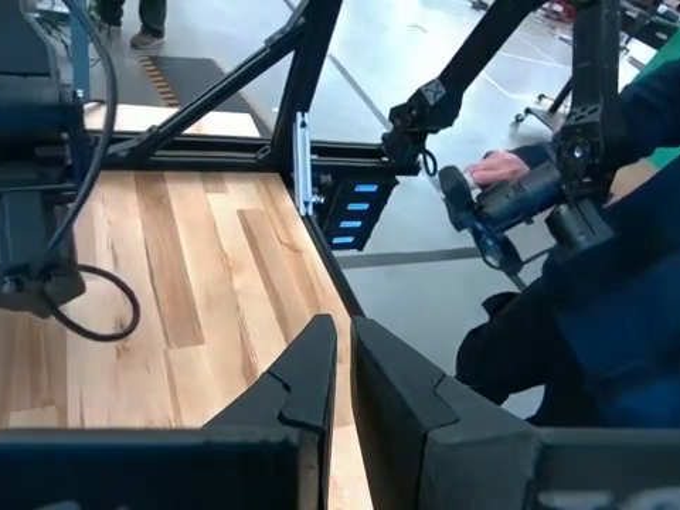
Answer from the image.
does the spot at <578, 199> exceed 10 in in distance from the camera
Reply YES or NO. YES.
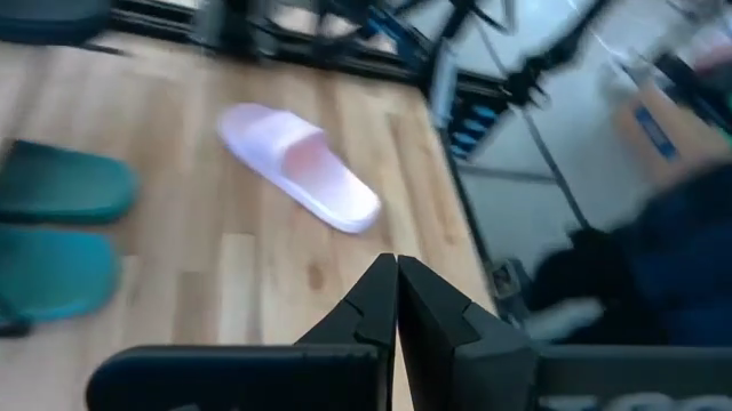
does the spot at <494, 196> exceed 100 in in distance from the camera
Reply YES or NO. NO.
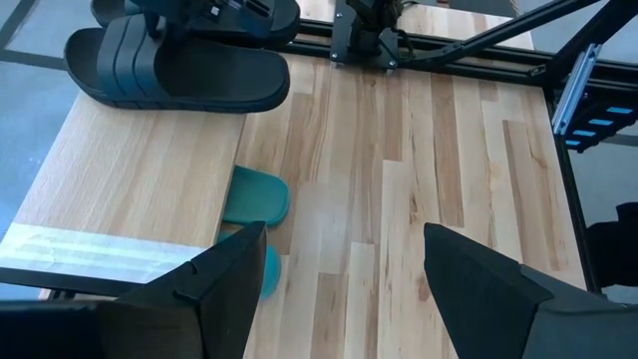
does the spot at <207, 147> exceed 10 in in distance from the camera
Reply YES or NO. YES.
